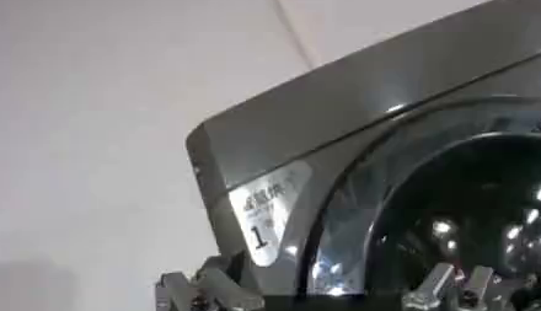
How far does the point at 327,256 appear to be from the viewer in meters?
0.507

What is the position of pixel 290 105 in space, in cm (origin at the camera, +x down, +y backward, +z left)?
(-8.0, -64.6, -3.4)

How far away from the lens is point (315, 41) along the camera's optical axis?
65.53 inches

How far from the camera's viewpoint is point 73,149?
1.577 metres

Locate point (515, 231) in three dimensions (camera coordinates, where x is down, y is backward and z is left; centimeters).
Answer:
(10.6, -53.4, -34.2)

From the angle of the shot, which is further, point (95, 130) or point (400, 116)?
point (95, 130)

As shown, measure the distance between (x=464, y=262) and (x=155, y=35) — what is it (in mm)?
1630

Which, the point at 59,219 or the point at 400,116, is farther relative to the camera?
the point at 59,219

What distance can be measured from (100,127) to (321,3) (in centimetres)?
104.1

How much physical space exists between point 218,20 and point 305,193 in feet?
4.623

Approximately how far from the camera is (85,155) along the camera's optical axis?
155.4cm

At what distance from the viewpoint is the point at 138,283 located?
4.239 ft

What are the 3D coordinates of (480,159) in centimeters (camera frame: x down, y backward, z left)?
(0.5, -53.9, -29.1)

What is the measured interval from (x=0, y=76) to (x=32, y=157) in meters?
0.476

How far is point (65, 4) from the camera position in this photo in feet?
6.501

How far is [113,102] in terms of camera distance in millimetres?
1659

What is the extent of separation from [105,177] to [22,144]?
38.9 cm

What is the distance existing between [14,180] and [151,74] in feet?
2.075

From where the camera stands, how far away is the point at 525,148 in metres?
0.527

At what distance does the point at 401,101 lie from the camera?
61.4 centimetres

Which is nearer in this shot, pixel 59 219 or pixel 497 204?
pixel 497 204
